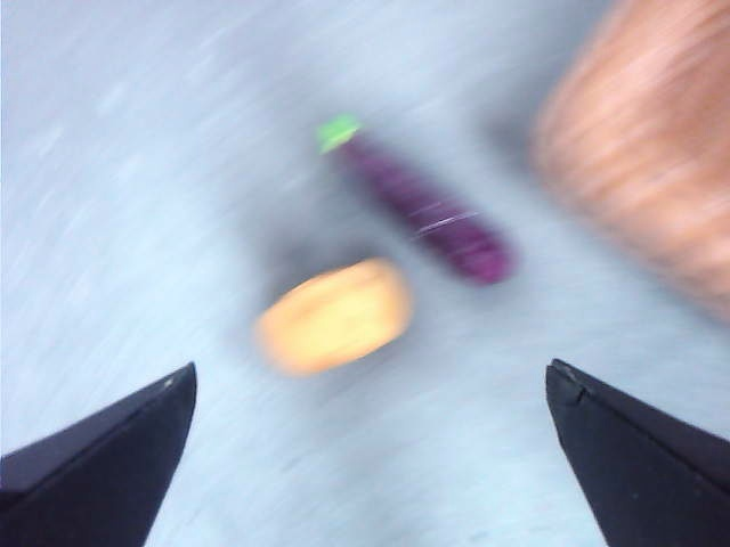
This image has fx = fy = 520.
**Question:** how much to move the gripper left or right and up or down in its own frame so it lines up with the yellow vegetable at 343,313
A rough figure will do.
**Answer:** Left: 2 cm, down: 6 cm.

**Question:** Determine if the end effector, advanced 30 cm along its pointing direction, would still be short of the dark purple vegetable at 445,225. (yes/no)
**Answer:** No.

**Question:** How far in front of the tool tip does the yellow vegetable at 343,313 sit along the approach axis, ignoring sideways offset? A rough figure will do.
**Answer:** ~16 cm.

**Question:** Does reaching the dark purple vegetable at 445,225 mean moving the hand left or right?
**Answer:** Right.

